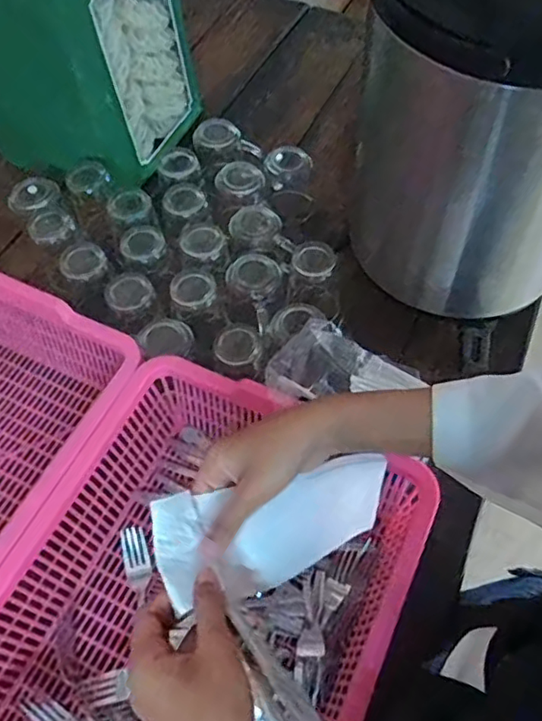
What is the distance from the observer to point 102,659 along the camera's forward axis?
22.52 inches

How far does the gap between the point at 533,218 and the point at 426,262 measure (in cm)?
11.1

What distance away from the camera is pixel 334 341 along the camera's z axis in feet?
1.803

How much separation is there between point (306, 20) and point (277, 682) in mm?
1056

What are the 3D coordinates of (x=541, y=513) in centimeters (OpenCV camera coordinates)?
(19.5, 10.9, 43.5)

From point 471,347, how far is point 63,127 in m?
0.586

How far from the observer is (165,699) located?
349 millimetres

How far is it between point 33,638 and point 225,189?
528 mm

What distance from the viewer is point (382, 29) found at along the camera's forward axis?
1.451ft

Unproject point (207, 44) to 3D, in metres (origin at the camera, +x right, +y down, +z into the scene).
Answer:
(-0.124, -0.622, 1.153)

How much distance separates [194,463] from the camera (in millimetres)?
664

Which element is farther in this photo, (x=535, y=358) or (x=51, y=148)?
(x=535, y=358)

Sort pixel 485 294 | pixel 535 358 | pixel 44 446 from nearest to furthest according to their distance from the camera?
pixel 485 294 → pixel 44 446 → pixel 535 358

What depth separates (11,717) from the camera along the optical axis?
0.550 m

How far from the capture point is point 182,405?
654 mm

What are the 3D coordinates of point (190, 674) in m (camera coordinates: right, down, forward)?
(-0.044, 0.176, 0.357)

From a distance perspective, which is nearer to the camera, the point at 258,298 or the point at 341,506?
the point at 341,506

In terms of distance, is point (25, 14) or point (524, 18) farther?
point (25, 14)

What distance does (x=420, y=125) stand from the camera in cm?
48.0

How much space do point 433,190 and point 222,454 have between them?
299 mm

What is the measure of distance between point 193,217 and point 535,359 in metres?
1.106

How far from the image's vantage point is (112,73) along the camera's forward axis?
2.349 feet

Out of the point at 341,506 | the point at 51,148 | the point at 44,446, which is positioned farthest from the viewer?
the point at 51,148
